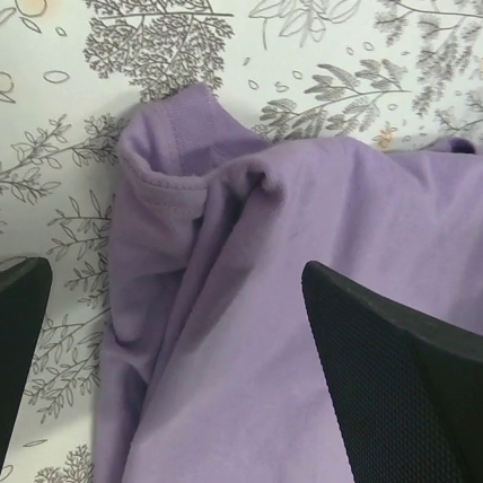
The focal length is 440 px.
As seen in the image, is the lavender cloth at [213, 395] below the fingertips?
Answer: Yep.
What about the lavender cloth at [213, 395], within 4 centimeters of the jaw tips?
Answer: Nope.
